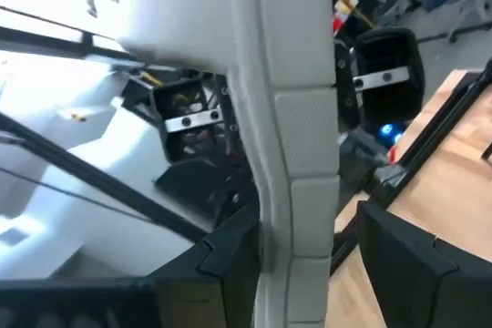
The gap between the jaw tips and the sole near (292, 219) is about 0.7 in.
